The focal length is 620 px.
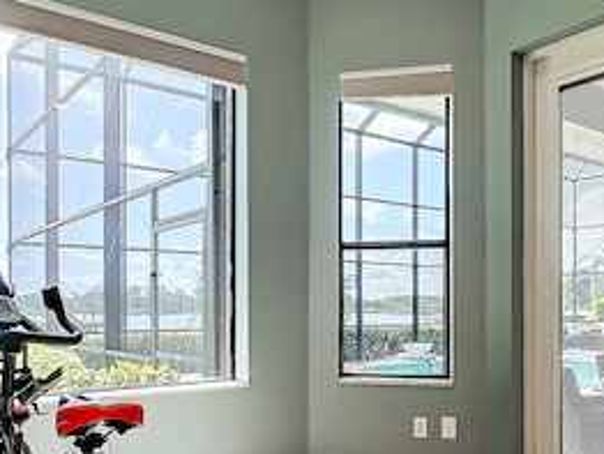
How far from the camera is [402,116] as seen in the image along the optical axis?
3828 mm

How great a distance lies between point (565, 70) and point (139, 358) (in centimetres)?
275

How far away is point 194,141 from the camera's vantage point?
12.5 feet

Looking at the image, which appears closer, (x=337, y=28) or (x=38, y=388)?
(x=38, y=388)

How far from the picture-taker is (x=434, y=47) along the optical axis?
3765 millimetres

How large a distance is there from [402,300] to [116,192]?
1.87 metres

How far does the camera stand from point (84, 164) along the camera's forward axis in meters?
3.87

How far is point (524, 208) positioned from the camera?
140 inches

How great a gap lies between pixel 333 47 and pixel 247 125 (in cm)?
72

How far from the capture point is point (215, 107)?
3.74m

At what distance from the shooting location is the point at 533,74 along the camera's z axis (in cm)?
369

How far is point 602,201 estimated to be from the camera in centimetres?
335

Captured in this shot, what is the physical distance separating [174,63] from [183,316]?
1420mm

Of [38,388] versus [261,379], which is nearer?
[38,388]

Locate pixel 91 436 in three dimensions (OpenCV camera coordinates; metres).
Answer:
(-0.45, 0.44, 1.21)

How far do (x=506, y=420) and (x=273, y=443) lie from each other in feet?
4.20

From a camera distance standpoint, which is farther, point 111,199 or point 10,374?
point 111,199

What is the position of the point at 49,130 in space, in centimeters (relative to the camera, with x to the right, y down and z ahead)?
(-157, -58, 376)

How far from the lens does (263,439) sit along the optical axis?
340 cm

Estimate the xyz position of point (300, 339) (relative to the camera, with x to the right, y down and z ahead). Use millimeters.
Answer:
(-26, 689, 3638)

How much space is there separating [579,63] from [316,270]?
67.5 inches
